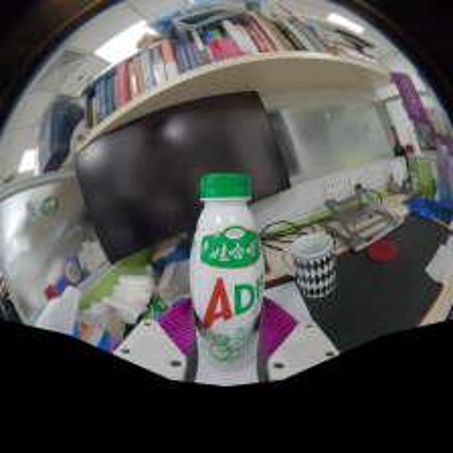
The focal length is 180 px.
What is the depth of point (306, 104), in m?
0.457
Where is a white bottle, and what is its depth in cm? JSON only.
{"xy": [227, 284], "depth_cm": 9.8}
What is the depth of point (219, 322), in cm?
10.3
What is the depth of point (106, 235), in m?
0.373
